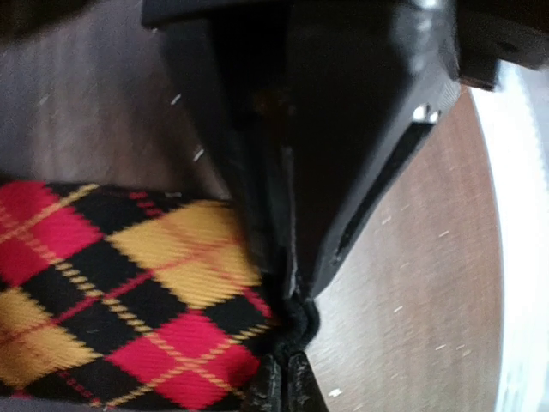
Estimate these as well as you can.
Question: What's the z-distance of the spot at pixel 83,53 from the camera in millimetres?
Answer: Depth: 80 millimetres.

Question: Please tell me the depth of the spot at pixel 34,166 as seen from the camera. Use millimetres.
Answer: Somewhere near 73 millimetres.

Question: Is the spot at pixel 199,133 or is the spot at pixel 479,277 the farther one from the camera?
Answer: Farther: the spot at pixel 479,277

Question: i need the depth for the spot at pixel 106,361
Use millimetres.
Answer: It's about 74 millimetres away.

